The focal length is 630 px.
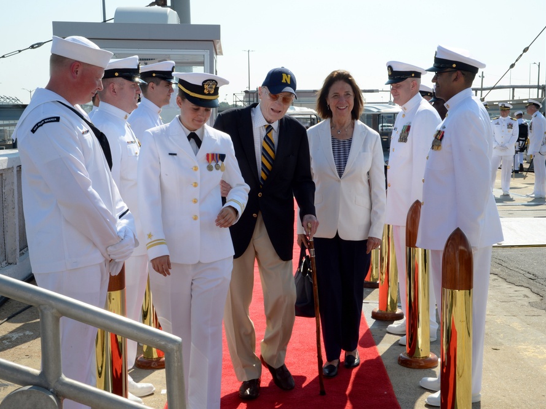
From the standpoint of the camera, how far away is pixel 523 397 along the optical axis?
4.05 metres

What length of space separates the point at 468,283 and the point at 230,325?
1.68 m

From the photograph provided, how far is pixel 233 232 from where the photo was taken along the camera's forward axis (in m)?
4.17

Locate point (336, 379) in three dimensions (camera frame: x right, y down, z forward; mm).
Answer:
(445, 1241, 4454)

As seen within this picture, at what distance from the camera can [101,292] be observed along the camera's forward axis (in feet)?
9.89

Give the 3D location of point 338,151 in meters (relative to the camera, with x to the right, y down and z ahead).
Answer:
(0.49, -0.40, 4.75)

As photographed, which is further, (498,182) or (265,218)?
(498,182)

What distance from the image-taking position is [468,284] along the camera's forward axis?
10.6 ft

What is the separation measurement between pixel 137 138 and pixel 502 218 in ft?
27.7

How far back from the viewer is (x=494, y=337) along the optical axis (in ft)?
17.5

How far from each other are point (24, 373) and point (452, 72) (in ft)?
10.2

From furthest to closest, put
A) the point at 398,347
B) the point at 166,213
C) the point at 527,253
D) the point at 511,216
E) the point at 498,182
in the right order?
the point at 498,182 > the point at 511,216 > the point at 527,253 > the point at 398,347 > the point at 166,213

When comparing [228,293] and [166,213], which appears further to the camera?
[228,293]

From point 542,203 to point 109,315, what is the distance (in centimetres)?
1339

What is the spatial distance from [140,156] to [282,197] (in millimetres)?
1072

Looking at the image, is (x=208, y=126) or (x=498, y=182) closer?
(x=208, y=126)

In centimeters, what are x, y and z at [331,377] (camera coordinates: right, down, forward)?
(41, 123, 448)

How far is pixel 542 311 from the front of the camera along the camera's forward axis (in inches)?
239

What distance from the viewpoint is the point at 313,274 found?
430cm

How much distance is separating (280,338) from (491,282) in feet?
12.6

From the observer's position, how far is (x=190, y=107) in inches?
140

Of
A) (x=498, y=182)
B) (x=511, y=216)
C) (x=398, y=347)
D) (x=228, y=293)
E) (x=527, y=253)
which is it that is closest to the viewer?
(x=228, y=293)

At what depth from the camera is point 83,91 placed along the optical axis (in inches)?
117
